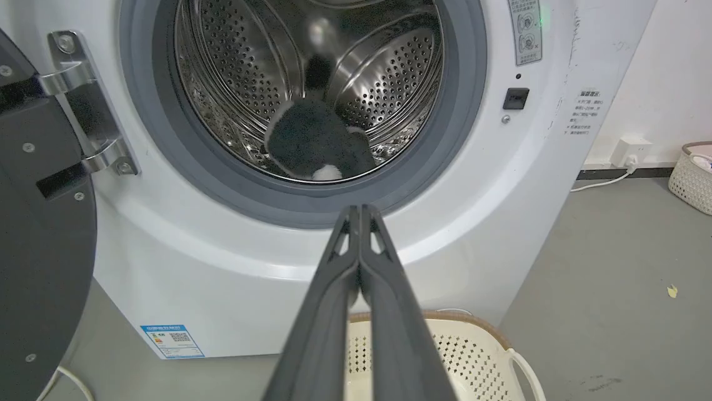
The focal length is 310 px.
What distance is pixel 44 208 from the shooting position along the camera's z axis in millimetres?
254

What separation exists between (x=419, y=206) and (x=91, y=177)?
0.348 meters

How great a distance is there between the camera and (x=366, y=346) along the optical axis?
49.9 cm

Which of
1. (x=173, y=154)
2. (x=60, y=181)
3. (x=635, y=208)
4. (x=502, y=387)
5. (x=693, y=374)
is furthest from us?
(x=635, y=208)

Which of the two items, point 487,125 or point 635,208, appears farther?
point 635,208

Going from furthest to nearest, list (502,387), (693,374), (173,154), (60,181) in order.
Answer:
(693,374) → (502,387) → (173,154) → (60,181)

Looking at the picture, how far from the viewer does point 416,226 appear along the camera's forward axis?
400 mm

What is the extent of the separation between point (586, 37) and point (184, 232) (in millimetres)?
470

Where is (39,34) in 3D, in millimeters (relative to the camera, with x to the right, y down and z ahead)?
(-264, -138, 242)

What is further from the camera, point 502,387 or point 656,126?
point 656,126

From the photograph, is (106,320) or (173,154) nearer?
(173,154)

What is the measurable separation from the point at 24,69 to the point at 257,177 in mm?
240

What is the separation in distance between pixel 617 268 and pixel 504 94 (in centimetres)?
71.9

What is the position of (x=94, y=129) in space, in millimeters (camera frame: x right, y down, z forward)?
(-253, -68, 293)

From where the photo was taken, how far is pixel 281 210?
37.7 cm

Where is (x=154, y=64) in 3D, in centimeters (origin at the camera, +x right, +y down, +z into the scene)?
(-18.0, -12.1, 27.0)

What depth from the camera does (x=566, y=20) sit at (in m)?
0.248

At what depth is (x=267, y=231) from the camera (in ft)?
1.288

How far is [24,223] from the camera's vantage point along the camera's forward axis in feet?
0.797

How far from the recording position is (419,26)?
1.924ft

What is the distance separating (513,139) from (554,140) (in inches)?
1.58

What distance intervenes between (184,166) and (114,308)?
52.6 cm

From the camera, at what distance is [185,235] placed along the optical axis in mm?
383
